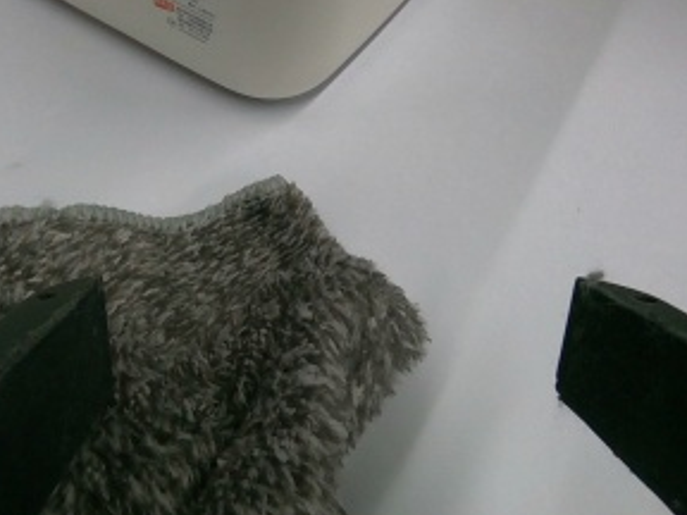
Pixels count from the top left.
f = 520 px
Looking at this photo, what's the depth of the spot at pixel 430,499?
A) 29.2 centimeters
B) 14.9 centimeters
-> B) 14.9 centimeters
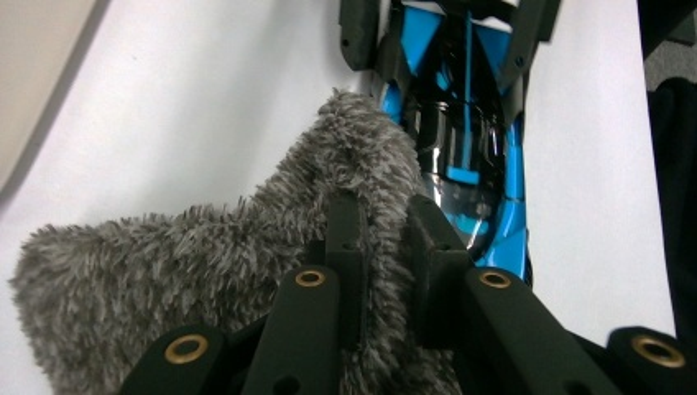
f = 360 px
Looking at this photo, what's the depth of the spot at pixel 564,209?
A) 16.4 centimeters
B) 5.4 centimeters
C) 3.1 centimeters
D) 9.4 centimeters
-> A) 16.4 centimeters
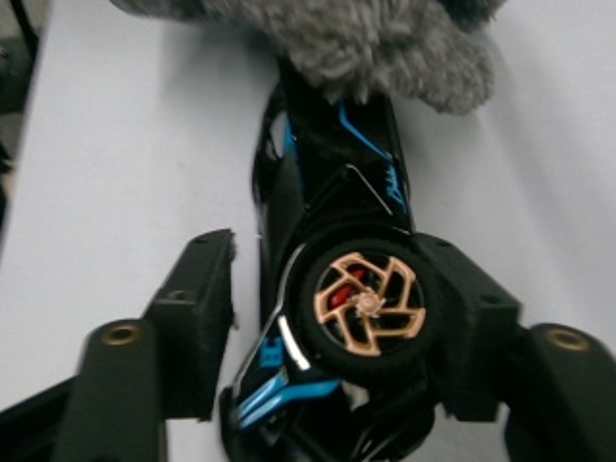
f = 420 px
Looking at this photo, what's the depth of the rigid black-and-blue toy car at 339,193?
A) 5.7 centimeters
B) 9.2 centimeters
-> B) 9.2 centimeters
